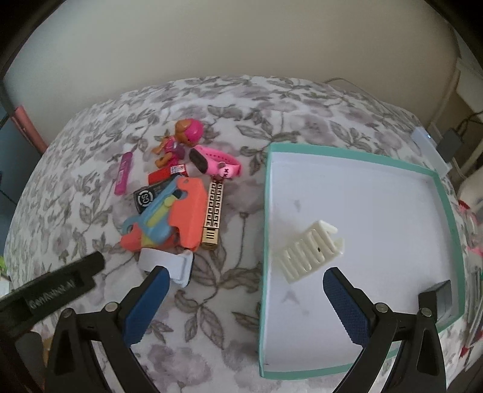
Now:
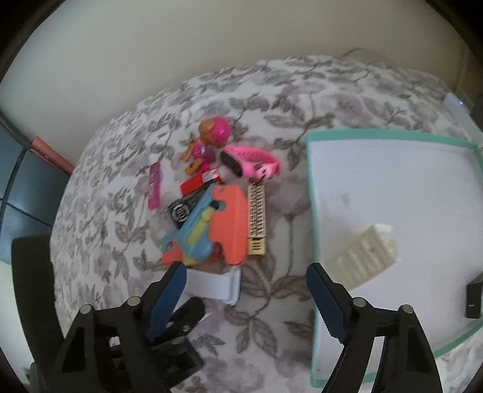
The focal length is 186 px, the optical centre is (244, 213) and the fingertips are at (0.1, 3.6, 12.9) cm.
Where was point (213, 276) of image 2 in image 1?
[167, 254]
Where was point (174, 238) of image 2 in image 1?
[134, 222]
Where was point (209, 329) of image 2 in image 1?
[158, 315]
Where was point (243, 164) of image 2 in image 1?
[209, 162]
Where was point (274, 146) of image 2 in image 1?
[239, 152]
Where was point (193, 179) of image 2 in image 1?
[161, 171]
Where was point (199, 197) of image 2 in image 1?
[165, 185]
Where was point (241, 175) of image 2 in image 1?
[206, 171]
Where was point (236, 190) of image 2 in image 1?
[199, 182]
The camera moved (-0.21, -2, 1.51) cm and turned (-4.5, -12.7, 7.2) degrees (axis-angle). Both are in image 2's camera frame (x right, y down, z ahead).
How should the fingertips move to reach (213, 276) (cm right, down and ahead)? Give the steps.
Same point in image 1: (167, 254)
Lens distortion: small
Corrected for the turn = (167, 254) rotated by (4.5, 12.7, -7.2) degrees = (217, 243)
Shift in y = 243 − 276 = -33 px
Pixels from centre = 243 − 213 = 30 px
Depth = (focal length × move down − pixels from centre × move ahead) ÷ shift = (186 × (-2) − 30 × 1.51) ÷ (-33) = (-372 − 45.3) ÷ (-33) = -417.3 ÷ (-33) = 12.6 cm
Right of the camera ≈ -2.2 cm
Down from the camera ≈ 4.5 cm
From the fingertips = (right, down, depth) − fingertips = (-2.2, 4.5, 12.6) − (0.1, 3.6, 12.9) = (-2.3, 0.9, -0.3) cm
Would closing now pinch that exact spot? maybe
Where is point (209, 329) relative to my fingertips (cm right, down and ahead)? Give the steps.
Same point in image 1: (158, 315)
Lens distortion: large, but it has little effect on this depth
Corrected for the turn = (158, 315) rotated by (4.5, 12.7, -7.2) degrees = (217, 297)
Shift in y = 297 − 329 = -32 px
Pixels from centre = 297 − 213 = 84 px
Depth = (focal length × move down − pixels from centre × move ahead) ÷ shift = (186 × (-2) − 84 × 1.51) ÷ (-32) = (-372 − 126.84) ÷ (-32) = -498.84 ÷ (-32) = 15.6 cm
Right of the camera ≈ -3.4 cm
Down from the camera ≈ 11.5 cm
From the fingertips = (right, down, depth) − fingertips = (-3.4, 11.5, 15.6) − (0.1, 3.6, 12.9) = (-3.5, 7.9, 2.7) cm
Would closing now pinch that exact spot? no
